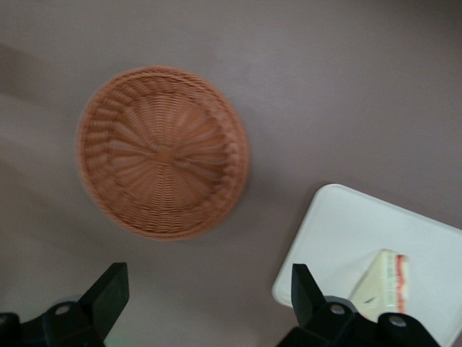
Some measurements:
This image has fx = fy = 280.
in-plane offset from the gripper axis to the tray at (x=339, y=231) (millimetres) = right by 218 and down by 112
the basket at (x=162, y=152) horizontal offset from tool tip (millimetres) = left by 114
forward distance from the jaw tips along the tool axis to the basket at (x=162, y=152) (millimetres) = 356
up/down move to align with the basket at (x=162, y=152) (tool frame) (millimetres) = up by 40
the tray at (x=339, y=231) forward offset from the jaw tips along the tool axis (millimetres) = 354
